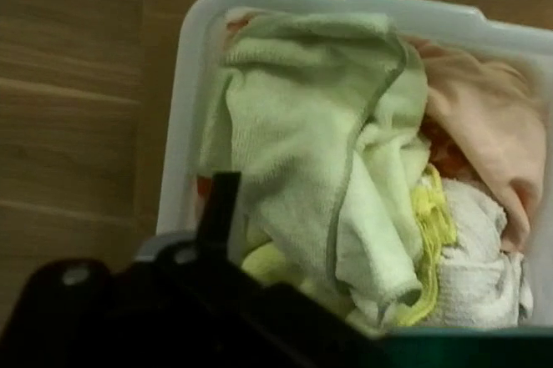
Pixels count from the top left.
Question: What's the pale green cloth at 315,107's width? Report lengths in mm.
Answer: Best guess: 143mm.

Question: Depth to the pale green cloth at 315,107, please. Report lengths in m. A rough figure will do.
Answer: The camera is 0.38m from the pale green cloth at 315,107.

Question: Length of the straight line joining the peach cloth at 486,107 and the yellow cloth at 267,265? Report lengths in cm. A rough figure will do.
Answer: I'd say 18cm.

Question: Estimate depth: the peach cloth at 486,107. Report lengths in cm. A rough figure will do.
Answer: Approximately 39cm.

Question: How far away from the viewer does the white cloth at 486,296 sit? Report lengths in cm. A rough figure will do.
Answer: 38cm from the camera.

